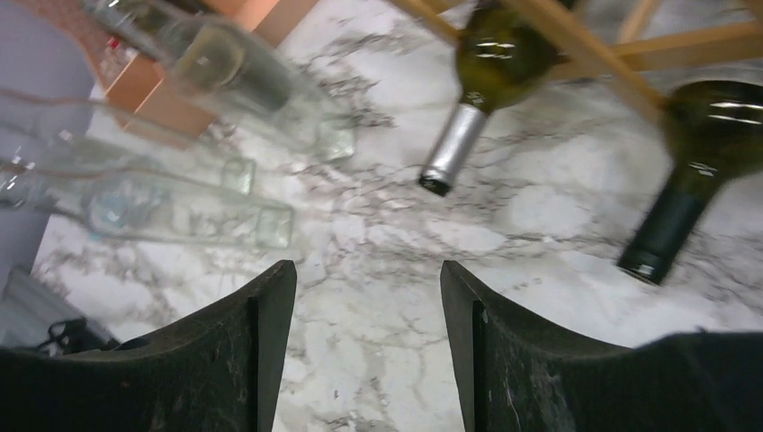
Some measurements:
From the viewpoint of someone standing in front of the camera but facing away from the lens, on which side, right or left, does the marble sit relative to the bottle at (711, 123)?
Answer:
Left
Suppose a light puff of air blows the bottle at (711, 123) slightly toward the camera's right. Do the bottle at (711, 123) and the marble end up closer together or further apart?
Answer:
Further apart
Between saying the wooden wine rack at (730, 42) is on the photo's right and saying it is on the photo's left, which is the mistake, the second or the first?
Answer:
The second
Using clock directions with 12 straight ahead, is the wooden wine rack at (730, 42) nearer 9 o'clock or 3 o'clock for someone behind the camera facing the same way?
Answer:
3 o'clock
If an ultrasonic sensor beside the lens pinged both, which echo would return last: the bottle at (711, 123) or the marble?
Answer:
The marble
